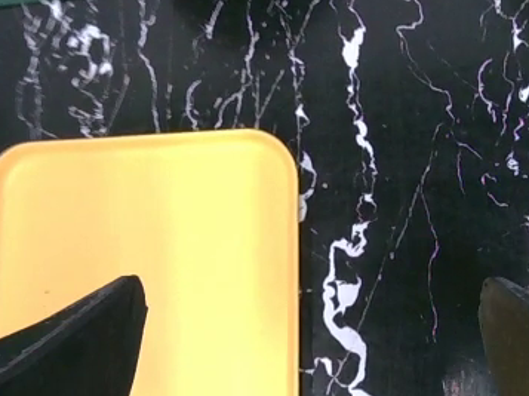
- Estimate how far from the lens the yellow tray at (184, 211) is. I need it in cm. Answer in a sentence.
- The yellow tray has a depth from the camera of 37.6 cm.
- How far do I shift left or right to line up with the yellow tray, in cm? Answer in a sentence.
- The left/right gap between the gripper fingers and the yellow tray measures 8.3 cm left.
